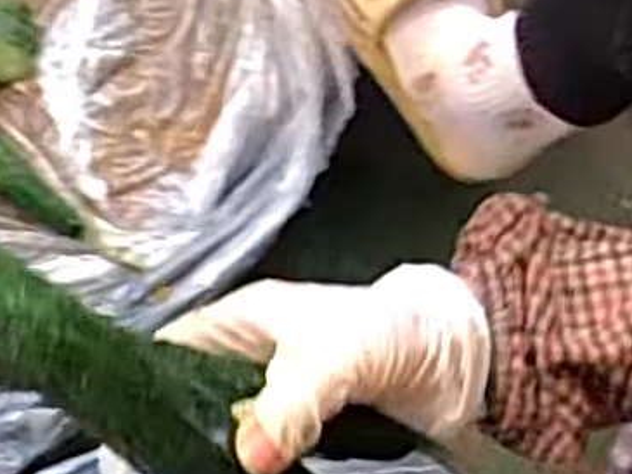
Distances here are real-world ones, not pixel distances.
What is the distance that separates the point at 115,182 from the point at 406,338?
337 millimetres

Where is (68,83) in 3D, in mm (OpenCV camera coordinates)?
(-155, -96, 701)

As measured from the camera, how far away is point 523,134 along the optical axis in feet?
2.194

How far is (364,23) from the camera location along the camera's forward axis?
2.226 ft

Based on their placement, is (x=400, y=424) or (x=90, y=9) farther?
(x=90, y=9)

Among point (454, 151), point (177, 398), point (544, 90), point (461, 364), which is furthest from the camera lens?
point (454, 151)

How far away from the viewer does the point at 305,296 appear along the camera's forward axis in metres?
0.413

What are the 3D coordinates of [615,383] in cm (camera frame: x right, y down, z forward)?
(10.4, 5.1, 39.5)

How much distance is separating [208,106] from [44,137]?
4.07 inches

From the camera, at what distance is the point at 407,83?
68.7 cm

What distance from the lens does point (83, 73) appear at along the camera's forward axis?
705 mm

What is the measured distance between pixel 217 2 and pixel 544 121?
234 mm

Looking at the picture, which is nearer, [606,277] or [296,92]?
[606,277]

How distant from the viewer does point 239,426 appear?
1.181ft

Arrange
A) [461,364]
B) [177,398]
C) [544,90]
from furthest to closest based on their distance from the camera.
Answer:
[544,90], [461,364], [177,398]

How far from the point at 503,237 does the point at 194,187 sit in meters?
0.303

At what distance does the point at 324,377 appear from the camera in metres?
0.374

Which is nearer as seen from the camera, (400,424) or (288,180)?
(400,424)

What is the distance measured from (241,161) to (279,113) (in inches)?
1.59

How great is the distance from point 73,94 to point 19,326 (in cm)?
38.2

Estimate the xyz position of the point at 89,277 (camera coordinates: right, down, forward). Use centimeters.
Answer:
(-13.4, 2.4, 65.8)

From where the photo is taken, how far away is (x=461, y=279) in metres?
0.416

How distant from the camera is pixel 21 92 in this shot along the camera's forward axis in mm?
699
